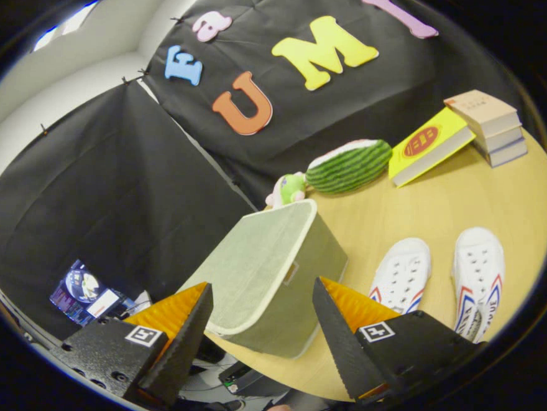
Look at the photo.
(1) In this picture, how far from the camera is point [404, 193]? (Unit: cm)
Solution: 44.0
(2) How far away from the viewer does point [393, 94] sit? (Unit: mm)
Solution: 520
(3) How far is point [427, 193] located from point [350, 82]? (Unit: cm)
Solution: 53.5
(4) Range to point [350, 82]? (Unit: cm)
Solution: 56.8
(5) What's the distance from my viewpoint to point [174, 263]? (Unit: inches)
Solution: 37.8
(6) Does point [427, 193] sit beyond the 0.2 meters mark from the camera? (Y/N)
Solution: Y.
